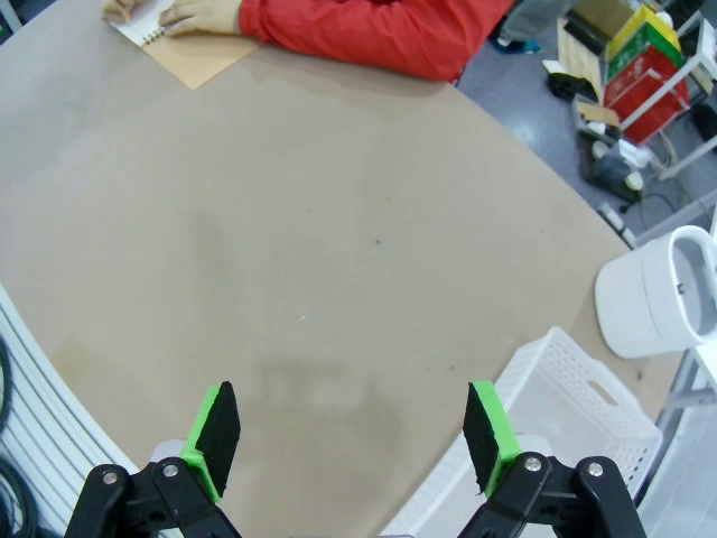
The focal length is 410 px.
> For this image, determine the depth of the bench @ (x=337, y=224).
The camera sees the bench @ (x=337, y=224) at a depth of 43.0 cm.
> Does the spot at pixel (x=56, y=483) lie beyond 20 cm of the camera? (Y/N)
Y
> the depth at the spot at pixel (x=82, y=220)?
The camera sees the spot at pixel (x=82, y=220) at a depth of 38.6 cm.
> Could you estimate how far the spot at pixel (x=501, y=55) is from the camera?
The camera sees the spot at pixel (x=501, y=55) at a depth of 175.8 cm.
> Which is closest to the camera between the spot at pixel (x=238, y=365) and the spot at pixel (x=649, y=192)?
Of the spot at pixel (x=238, y=365) and the spot at pixel (x=649, y=192), the lower depth value goes to the spot at pixel (x=238, y=365).
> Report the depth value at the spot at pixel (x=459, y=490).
The distance between the camera and the spot at pixel (x=459, y=490) comes out to 37.4 cm.
